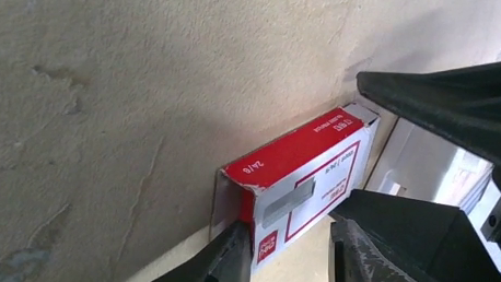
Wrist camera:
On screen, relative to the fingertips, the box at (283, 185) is higher.
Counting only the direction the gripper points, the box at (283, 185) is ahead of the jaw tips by 0.011 meters.
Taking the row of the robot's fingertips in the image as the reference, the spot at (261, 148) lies above it.
